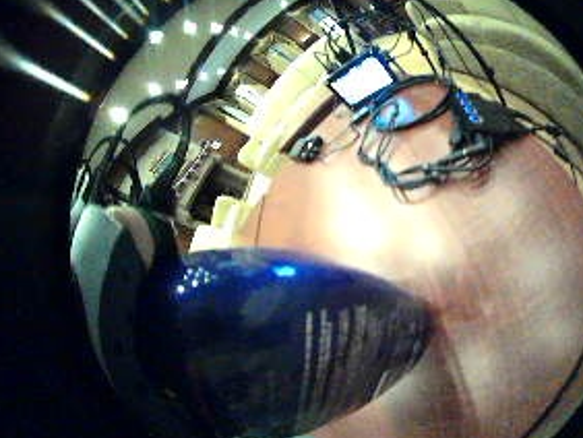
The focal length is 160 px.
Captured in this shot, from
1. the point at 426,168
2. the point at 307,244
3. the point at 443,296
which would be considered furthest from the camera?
the point at 307,244

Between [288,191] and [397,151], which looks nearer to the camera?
[397,151]

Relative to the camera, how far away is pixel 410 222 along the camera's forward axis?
129 millimetres

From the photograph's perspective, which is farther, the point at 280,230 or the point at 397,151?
the point at 280,230

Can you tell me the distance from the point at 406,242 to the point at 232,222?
1.553m

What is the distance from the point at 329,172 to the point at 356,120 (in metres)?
0.137

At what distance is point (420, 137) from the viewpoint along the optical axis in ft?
0.467

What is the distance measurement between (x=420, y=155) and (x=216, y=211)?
69.14 inches

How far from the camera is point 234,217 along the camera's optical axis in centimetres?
152.9

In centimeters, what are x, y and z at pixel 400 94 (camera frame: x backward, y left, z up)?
(-19.9, -19.2, 24.7)

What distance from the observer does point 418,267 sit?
0.108 meters

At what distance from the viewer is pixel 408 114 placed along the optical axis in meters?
0.168

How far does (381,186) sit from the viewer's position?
0.582ft

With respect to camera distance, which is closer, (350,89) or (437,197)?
(437,197)

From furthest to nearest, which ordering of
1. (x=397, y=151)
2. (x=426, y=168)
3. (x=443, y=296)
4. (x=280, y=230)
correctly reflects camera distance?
(x=280, y=230)
(x=397, y=151)
(x=426, y=168)
(x=443, y=296)

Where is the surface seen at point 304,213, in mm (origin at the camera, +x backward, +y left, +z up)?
(-316, -26, 11)

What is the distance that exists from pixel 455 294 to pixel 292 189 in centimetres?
39.5

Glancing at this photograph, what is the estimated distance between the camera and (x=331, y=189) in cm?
26.9

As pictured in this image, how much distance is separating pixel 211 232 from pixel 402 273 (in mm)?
1728

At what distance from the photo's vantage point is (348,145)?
0.899ft

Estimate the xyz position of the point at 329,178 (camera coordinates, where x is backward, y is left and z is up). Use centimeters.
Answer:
(-28.6, -7.0, 7.7)

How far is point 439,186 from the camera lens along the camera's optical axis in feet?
0.363

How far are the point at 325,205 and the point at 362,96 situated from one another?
284 mm
